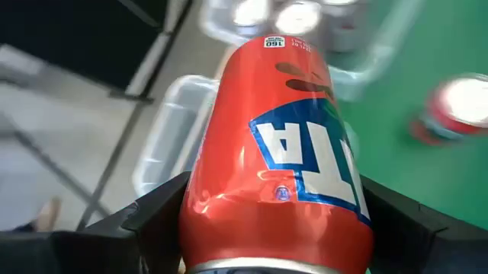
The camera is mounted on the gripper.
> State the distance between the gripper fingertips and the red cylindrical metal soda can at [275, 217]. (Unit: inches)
1.9
